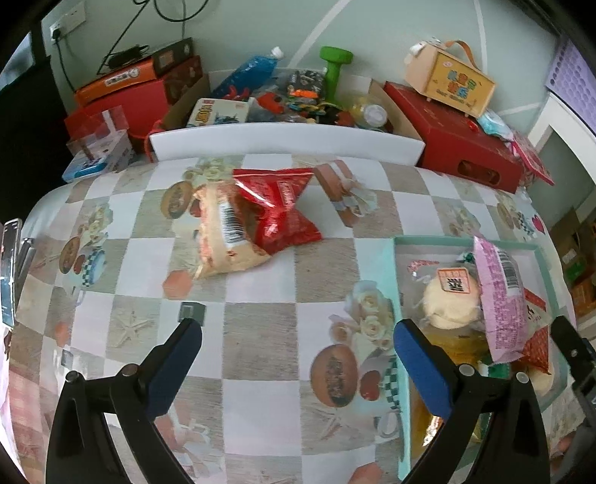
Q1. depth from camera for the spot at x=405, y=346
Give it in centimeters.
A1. 9.1 cm

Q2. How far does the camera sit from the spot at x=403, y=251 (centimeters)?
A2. 21.7 cm

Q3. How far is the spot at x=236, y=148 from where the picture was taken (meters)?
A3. 0.295 m

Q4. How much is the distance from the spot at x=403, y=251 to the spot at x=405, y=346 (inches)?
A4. 5.6 in

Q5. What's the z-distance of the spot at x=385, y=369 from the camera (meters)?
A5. 0.166 m

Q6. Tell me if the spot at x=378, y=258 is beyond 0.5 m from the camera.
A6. no

